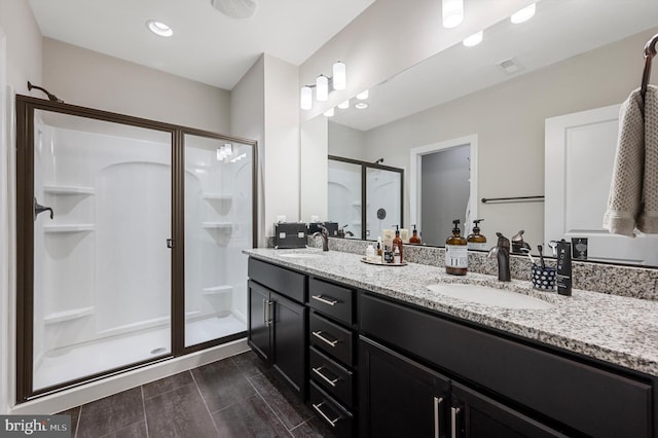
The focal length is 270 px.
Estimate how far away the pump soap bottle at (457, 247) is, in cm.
123.1
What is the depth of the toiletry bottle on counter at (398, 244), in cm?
152.7
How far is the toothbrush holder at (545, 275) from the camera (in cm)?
97.2
